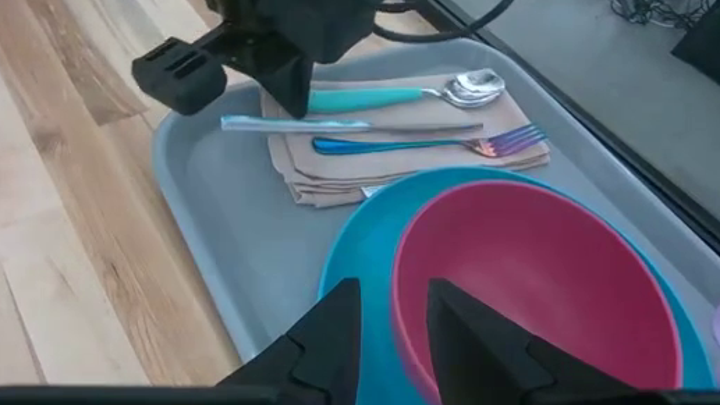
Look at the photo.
### From where this photo was taken, how far away is the tan napkin located at (322, 166)? Tell me briefly.
Approximately 35.5 cm.

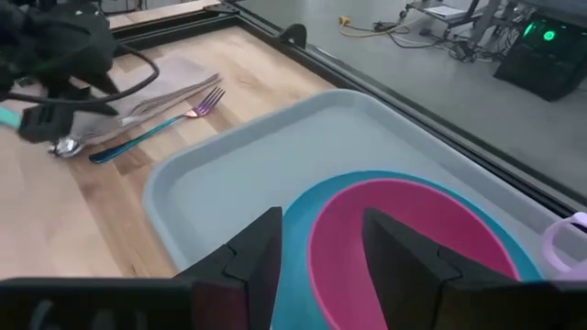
### From where this photo was taken, how far away is the spoon located at (64, 147)? Tell me briefly.
Approximately 36.1 cm.

